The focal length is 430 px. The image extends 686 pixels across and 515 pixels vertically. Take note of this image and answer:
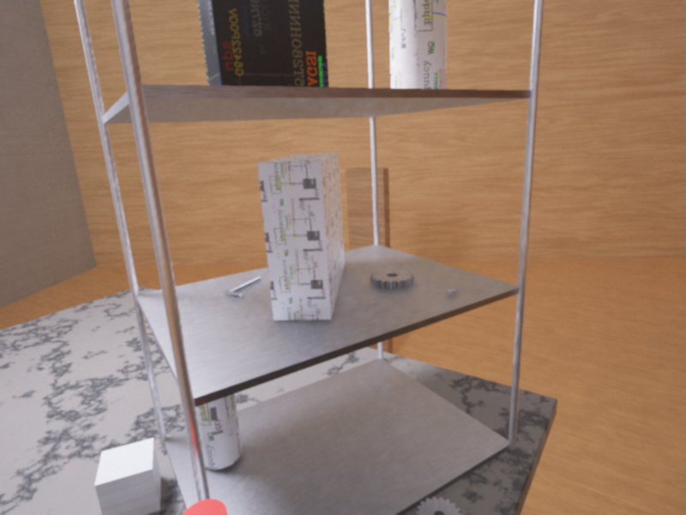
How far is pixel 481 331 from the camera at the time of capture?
2.434 m

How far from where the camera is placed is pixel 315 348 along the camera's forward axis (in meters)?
0.387

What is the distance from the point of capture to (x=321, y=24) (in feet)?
1.086

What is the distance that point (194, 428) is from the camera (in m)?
0.320

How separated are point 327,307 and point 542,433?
379 millimetres

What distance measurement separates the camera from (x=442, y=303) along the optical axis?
472mm

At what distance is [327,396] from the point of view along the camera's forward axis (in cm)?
69.1

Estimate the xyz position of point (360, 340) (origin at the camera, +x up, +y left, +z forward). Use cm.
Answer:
(-7.6, -1.6, 39.7)

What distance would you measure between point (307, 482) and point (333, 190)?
1.158 feet

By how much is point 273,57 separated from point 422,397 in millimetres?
542

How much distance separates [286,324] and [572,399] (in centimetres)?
176.1

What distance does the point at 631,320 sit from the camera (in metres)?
2.471

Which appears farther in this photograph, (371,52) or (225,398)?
(371,52)

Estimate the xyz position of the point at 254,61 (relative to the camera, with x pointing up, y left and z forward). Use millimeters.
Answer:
(142, 64, 311)

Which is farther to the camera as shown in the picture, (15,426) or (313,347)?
(15,426)

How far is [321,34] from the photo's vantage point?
33.3cm

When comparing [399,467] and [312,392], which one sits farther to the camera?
[312,392]
